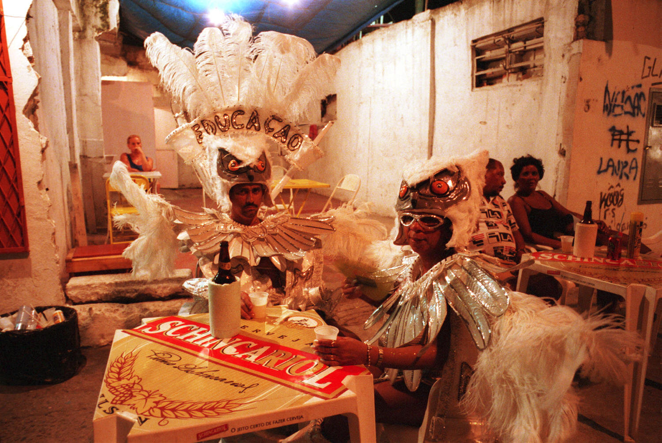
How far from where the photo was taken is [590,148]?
202 inches

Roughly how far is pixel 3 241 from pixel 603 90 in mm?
6009

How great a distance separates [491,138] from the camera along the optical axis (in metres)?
6.27

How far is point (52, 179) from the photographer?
3709 mm

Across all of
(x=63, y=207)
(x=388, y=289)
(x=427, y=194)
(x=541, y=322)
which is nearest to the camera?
(x=541, y=322)

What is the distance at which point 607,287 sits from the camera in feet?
8.54

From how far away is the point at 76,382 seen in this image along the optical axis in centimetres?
318

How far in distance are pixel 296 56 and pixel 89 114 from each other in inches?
234

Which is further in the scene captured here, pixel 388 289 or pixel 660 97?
pixel 660 97

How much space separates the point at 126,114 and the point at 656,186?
10.3 meters

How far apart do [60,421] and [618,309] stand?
436 cm

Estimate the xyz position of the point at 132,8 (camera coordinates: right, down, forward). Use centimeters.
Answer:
(-335, -360, 753)

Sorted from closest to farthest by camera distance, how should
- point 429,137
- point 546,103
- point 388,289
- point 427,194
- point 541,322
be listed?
point 541,322
point 427,194
point 388,289
point 546,103
point 429,137

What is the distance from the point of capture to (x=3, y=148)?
3143 millimetres

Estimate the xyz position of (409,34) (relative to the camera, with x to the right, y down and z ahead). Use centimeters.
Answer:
(140, -333, 793)

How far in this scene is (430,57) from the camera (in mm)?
7434

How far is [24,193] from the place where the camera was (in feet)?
10.8

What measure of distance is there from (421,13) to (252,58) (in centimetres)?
562

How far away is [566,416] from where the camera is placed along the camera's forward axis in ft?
4.31

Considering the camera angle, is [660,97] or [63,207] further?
[660,97]

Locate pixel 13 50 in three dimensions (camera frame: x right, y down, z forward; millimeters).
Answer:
(-2247, -1217, 3156)

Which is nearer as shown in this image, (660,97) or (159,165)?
(660,97)

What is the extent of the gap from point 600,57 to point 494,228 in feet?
9.33
